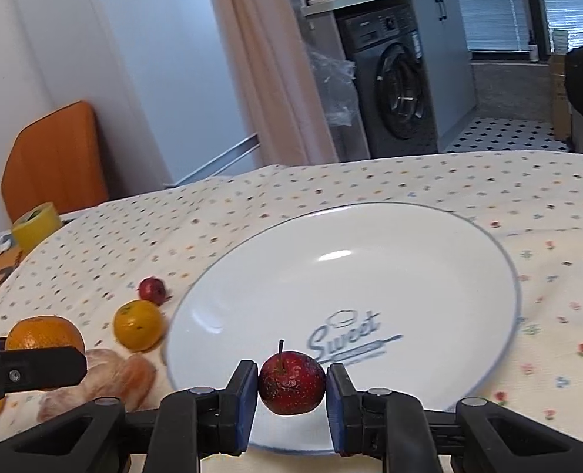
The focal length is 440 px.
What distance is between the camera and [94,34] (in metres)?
0.951

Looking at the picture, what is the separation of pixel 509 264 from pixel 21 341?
0.258m

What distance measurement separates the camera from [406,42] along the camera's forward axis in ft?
5.990

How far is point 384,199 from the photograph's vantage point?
41.2cm

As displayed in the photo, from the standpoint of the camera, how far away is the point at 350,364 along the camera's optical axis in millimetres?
243

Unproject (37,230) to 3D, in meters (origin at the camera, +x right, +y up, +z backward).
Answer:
(-0.374, 0.014, -0.571)

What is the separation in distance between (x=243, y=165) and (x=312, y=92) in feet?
1.058

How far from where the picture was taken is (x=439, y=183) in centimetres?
41.0

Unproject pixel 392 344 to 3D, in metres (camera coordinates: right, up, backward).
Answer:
(0.059, -0.063, -0.246)

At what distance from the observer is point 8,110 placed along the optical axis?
3.902 ft

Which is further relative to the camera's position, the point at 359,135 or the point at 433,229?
the point at 359,135

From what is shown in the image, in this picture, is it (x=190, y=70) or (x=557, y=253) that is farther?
(x=190, y=70)

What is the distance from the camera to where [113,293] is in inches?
15.63

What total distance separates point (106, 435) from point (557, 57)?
2.586m

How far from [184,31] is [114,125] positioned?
0.318 m

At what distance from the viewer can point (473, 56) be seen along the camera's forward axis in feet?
7.967

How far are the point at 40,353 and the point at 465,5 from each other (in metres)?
2.891

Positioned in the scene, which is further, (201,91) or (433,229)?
(201,91)

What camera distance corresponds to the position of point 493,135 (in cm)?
226.6

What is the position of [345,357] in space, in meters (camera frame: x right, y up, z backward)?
(0.032, -0.070, -0.248)

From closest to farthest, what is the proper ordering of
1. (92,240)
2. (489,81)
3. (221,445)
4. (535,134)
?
(221,445) < (92,240) < (535,134) < (489,81)

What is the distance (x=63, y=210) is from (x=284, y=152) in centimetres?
70.4

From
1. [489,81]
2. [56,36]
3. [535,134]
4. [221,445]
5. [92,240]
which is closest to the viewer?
[221,445]
